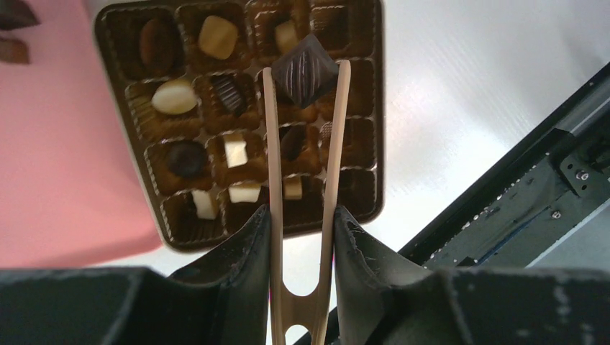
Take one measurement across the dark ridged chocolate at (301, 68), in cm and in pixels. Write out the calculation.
Actual size ≈ 2.4 cm
Endpoints: (288, 52), (323, 95)
Size in the image = √((323 − 288)² + (95 − 52)²) = 55 px
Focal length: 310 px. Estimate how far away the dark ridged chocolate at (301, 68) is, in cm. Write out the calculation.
Distance = focal length × actual size / size in the image = 310 × 2.4 / 55 = 13.5 cm
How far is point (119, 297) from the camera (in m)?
0.03
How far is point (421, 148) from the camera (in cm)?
31.0
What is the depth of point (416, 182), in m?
0.32
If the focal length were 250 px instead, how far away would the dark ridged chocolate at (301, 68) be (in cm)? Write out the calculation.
Distance = focal length × actual size / size in the image = 250 × 2.4 / 55 = 10.9 cm
